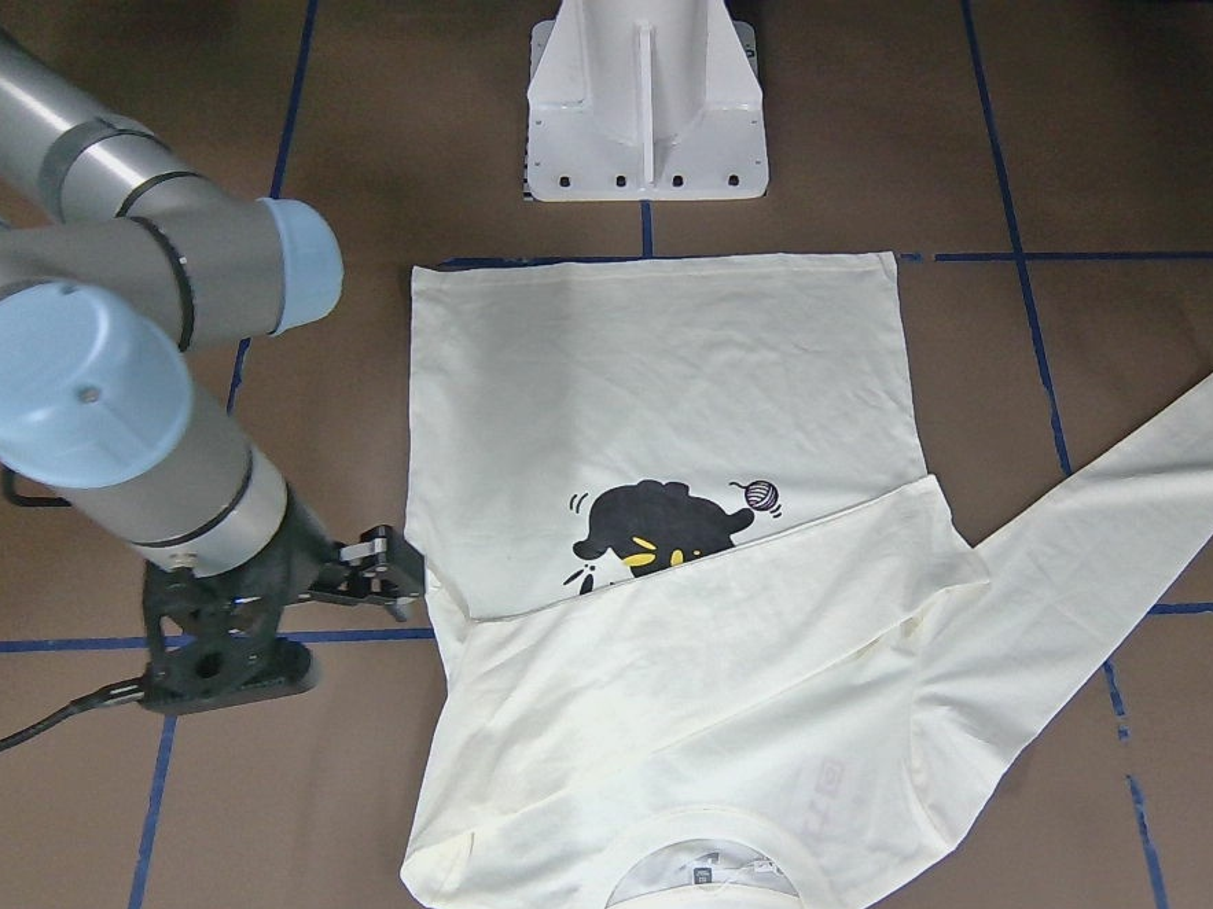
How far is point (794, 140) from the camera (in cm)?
107.4
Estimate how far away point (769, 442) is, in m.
0.912
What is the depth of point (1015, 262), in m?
1.018
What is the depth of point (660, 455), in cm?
90.1
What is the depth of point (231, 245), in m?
0.518
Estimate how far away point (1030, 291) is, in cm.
101.0
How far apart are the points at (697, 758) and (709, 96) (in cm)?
71.7
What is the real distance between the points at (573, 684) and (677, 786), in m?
0.123
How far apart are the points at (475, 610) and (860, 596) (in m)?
0.339
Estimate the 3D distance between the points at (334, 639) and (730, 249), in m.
0.553
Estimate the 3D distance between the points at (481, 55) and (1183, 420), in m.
0.882
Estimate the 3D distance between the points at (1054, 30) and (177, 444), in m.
1.150
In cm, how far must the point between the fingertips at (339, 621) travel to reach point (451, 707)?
15.4
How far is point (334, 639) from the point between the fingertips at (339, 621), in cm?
17.0
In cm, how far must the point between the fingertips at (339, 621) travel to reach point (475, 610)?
17.7
